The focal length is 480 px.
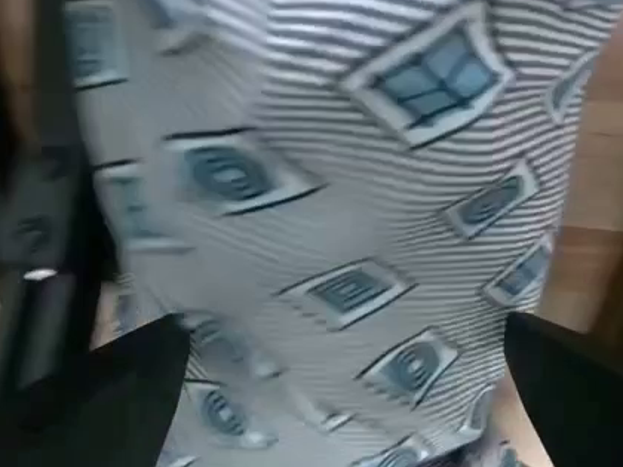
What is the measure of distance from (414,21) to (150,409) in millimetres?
75

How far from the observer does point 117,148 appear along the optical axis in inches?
3.04

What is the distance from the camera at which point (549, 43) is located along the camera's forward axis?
0.210 feet

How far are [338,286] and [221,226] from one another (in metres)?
0.02

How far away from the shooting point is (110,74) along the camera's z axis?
7.2 cm

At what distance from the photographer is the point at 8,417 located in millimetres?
59

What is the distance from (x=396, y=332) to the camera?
88 mm

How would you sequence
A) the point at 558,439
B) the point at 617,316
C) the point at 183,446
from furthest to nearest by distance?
the point at 617,316 > the point at 183,446 > the point at 558,439

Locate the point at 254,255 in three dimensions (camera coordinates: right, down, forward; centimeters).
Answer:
(-0.9, 0.3, 7.4)

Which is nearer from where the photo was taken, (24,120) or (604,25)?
(604,25)

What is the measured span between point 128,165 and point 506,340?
0.282 feet

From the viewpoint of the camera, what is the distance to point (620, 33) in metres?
0.13

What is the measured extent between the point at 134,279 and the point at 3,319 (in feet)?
0.17

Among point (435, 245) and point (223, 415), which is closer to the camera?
point (435, 245)

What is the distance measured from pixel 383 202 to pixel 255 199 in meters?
0.02

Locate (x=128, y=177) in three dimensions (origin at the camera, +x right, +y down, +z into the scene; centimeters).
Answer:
(-3.0, -0.9, 7.7)

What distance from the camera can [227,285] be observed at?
79 millimetres

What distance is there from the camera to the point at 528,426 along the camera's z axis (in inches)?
8.42

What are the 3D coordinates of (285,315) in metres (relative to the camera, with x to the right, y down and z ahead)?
(-0.004, 0.014, 0.081)

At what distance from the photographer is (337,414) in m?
0.10

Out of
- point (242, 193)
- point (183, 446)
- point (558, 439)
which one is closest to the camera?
point (242, 193)

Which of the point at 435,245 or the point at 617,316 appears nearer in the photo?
the point at 435,245
